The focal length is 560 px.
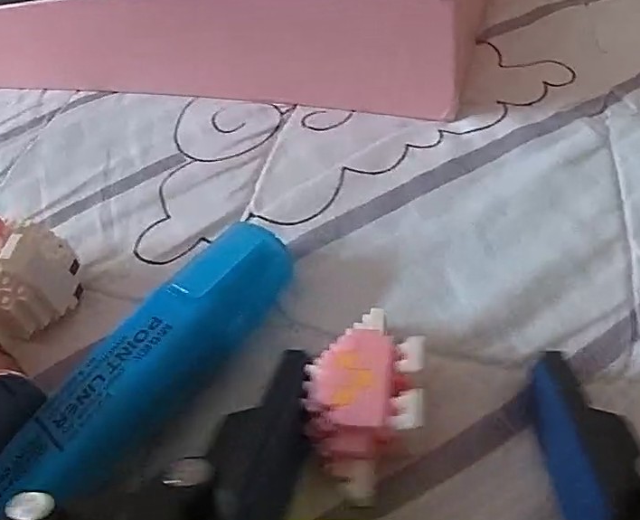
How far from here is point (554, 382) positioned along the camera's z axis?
10.0 cm

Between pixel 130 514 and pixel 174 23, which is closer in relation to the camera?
pixel 130 514

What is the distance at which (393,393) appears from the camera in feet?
0.340

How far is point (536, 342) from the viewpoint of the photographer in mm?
120

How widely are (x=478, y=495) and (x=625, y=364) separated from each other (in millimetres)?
46

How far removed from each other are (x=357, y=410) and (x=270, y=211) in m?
0.075

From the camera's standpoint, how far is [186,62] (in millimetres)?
194

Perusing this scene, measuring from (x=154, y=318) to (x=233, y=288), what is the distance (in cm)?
2.0

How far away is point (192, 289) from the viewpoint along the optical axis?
0.422 feet

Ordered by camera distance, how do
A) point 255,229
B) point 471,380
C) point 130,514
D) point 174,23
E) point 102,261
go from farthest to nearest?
point 174,23
point 102,261
point 255,229
point 471,380
point 130,514

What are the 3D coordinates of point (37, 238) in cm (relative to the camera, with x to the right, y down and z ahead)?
(-7.8, -0.5, 13.9)

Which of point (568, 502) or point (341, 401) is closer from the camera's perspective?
point (568, 502)

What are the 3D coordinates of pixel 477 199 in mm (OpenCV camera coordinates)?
(44, -17, 150)

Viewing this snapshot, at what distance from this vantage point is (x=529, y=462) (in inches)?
4.07

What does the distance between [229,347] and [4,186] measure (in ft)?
0.426

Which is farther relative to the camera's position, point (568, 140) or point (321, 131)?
point (321, 131)

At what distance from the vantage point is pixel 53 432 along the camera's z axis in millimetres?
107

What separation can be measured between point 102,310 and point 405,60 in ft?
0.381

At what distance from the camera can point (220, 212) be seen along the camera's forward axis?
164 millimetres

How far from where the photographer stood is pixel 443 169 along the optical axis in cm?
16.0

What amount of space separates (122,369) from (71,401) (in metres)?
0.014

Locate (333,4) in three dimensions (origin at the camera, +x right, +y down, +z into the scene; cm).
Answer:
(0.2, -7.7, 15.6)

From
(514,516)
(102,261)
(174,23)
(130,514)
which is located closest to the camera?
(130,514)
